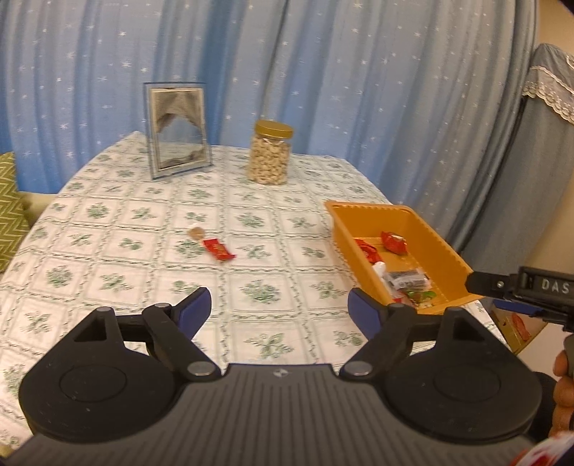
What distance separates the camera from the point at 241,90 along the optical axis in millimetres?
753

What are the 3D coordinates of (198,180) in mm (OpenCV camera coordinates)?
(-186, -108, 593)

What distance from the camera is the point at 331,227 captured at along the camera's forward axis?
1.729 ft

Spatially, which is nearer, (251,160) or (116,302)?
(116,302)

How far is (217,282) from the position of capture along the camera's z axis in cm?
35.6

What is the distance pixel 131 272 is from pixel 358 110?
0.86 metres

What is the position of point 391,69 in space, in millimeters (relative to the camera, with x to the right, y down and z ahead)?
(435, -610, 845)

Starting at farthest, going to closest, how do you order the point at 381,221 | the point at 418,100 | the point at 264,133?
the point at 418,100 → the point at 264,133 → the point at 381,221

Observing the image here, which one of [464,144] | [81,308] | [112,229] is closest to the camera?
[81,308]

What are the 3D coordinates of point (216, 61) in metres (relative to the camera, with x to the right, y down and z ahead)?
(-0.211, -0.548, 0.749)

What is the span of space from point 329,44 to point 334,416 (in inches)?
38.42

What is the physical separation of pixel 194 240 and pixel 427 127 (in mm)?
964

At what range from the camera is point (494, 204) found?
1024 mm

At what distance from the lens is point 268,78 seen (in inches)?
30.19

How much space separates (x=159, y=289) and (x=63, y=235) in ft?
0.74

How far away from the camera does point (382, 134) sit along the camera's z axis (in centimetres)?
99.9

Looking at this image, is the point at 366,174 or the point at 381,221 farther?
the point at 366,174

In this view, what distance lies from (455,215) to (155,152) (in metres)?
1.40

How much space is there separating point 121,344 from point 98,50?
97.7 cm

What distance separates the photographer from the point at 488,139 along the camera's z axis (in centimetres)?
98.8

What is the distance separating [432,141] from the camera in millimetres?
1036

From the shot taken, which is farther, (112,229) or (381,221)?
(381,221)

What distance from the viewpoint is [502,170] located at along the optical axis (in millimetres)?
977
